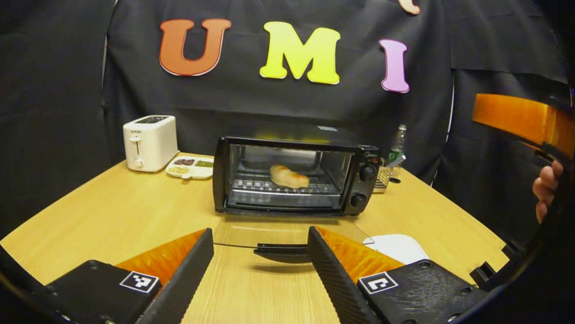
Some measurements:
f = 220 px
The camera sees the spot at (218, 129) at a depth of 31.2 inches.
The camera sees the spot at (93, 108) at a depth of 22.9 inches.
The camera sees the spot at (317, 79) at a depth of 31.2 inches.
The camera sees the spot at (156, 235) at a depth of 12.0 inches.
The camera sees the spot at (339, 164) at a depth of 17.7 inches.
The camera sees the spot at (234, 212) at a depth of 16.0 inches.
